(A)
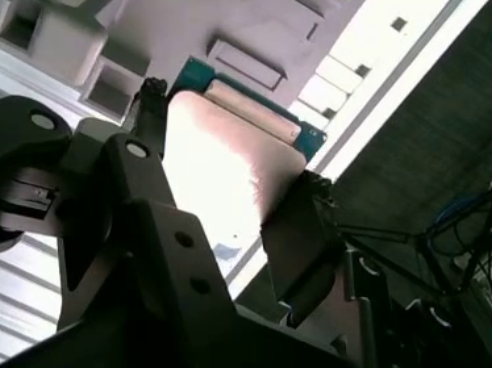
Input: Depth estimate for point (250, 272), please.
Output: 19.1 in
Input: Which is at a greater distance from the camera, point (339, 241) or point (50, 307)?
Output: point (50, 307)
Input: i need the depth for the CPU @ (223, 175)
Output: 5.8 in
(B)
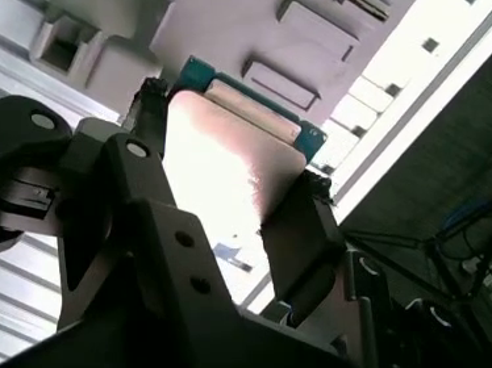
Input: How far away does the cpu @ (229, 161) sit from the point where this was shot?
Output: 5.8 in
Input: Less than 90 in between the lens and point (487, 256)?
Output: yep
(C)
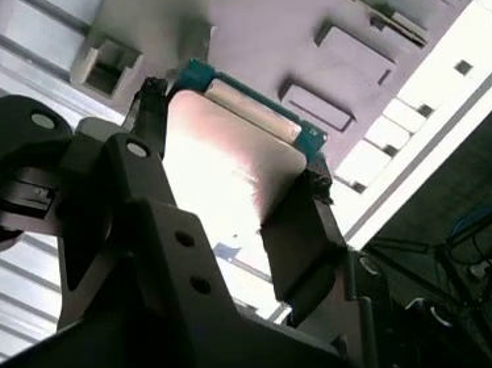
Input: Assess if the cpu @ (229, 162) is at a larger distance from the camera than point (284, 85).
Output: nope
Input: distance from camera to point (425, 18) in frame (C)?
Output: 14.7 in
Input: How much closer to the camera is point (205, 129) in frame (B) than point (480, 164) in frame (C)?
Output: 49.7 in
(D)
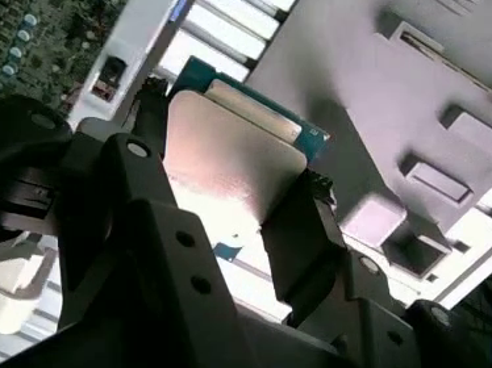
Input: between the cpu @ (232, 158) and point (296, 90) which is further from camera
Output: point (296, 90)
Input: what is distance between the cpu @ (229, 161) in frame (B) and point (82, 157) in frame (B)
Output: 2.0 in
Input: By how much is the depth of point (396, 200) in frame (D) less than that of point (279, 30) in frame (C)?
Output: 3.3 in
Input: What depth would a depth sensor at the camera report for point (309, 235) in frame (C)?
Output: 5.5 in
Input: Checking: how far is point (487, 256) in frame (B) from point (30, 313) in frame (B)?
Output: 40.5 in
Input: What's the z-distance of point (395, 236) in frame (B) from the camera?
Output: 56.5 in
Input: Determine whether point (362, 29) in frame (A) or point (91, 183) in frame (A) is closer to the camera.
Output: point (91, 183) in frame (A)
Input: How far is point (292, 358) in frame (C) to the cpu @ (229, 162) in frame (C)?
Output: 3.0 in
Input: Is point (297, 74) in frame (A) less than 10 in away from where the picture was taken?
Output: nope
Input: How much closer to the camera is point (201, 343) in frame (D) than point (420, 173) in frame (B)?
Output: 52.8 in
